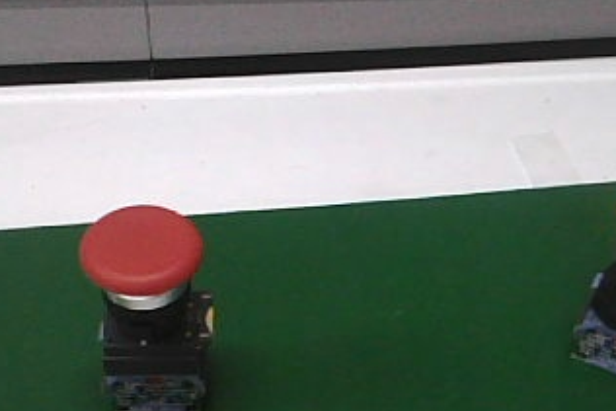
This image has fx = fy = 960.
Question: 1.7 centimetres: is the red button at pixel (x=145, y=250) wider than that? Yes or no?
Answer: Yes

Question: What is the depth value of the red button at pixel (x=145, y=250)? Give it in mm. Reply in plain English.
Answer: The distance between the lens and the red button at pixel (x=145, y=250) is 303 millimetres.

